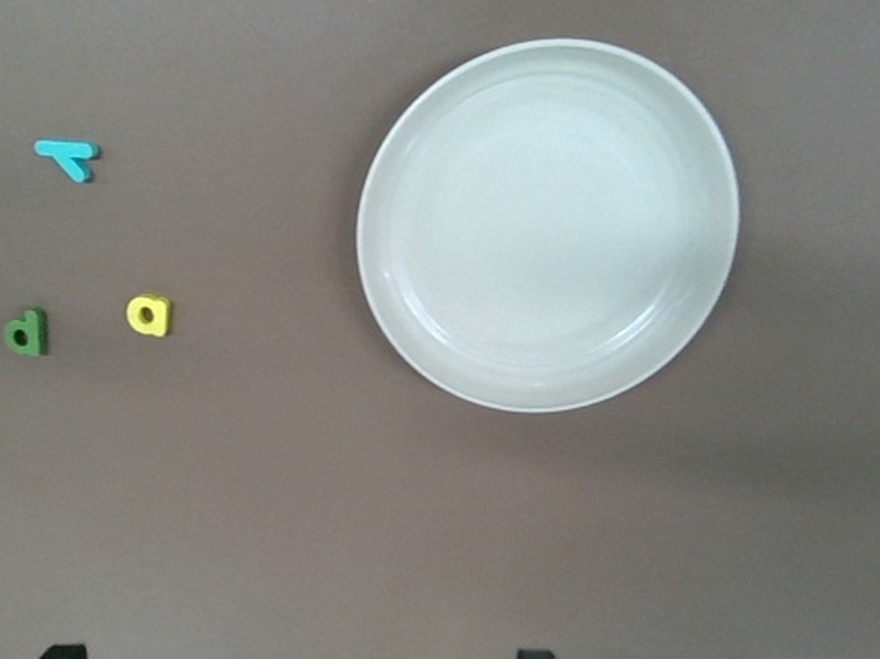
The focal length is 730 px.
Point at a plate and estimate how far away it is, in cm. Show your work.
Pixel: (549, 219)
Opposite edges: (358, 225), (736, 225)
Span in the image = 736 - 358 = 378 px
Actual span ≈ 19.6 cm
Distance from the camera = focal length * actual span / span in the image = 730 * 19.6 / 378 = 37.9 cm
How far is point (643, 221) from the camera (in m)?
0.392
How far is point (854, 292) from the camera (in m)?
0.396
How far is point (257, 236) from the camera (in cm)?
43.2
